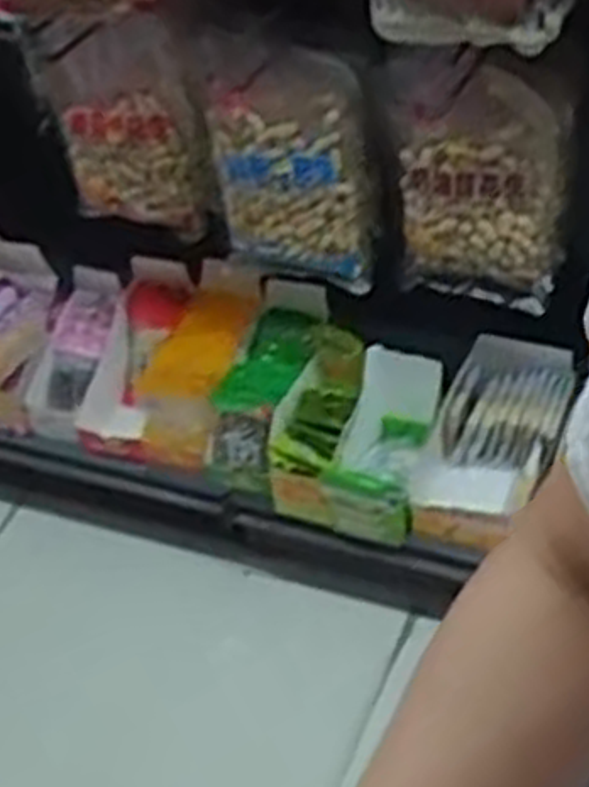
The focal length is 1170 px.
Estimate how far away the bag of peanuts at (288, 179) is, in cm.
121.6
